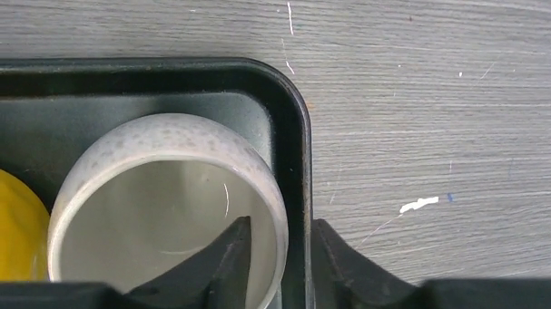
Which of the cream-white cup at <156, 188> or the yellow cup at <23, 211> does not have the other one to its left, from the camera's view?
The yellow cup
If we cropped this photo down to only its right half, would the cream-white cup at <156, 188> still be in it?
No
